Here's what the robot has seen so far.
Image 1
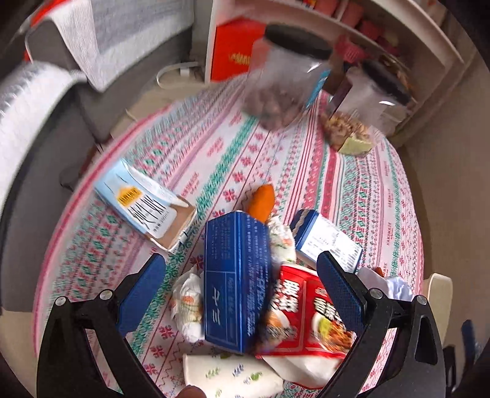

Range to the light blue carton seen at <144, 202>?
roughly 17.2 cm
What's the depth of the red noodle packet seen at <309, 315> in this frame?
roughly 12.2 cm
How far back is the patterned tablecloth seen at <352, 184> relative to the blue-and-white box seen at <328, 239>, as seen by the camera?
roughly 6.7 cm
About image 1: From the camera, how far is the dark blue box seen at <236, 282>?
roughly 13.3 cm
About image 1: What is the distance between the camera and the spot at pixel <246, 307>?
roughly 12.5 cm
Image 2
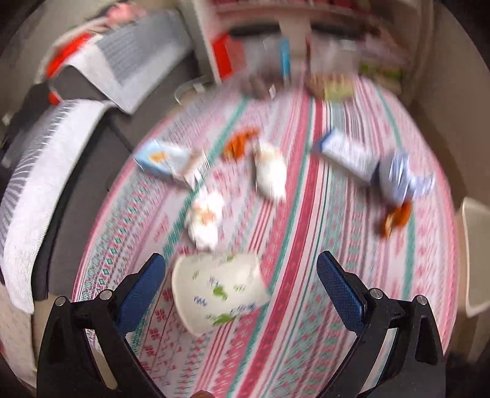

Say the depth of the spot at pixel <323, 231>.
roughly 20.4 cm
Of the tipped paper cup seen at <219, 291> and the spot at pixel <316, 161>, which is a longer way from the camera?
the spot at pixel <316, 161>
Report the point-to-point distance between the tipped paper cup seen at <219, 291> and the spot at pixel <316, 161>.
roughly 21.2 cm
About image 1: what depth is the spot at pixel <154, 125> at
roughly 25.7 cm
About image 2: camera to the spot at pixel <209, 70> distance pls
roughly 99.9 cm
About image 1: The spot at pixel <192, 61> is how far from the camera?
roughly 76.3 cm
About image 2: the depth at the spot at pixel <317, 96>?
roughly 31.6 cm
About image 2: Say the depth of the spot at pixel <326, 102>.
roughly 30.8 cm
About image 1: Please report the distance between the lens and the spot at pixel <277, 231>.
roughly 18.8 cm
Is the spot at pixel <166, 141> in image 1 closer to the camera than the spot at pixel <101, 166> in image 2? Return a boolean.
true
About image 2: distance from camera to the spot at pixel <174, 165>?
roughly 24.6 cm
